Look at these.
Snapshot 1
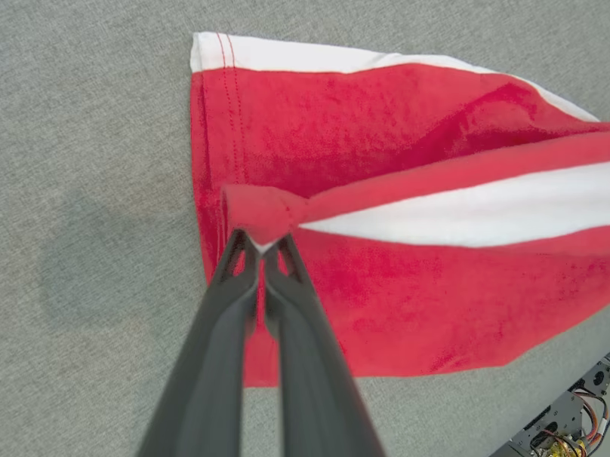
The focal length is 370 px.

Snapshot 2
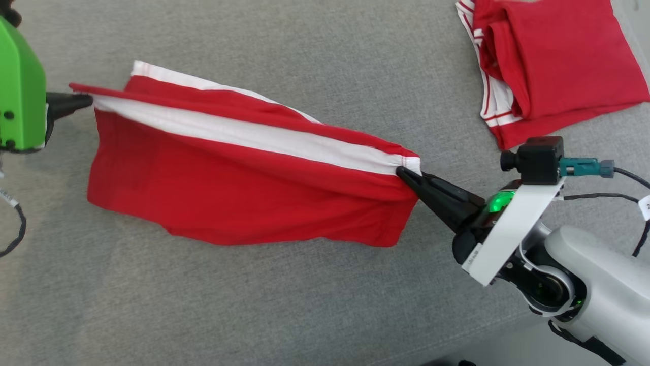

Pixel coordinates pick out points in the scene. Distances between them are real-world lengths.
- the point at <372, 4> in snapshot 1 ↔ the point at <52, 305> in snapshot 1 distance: 233 mm
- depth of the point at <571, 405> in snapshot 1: 655 mm
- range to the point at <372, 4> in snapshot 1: 204 mm
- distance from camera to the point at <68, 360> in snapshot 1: 172 mm
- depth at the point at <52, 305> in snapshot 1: 166 mm
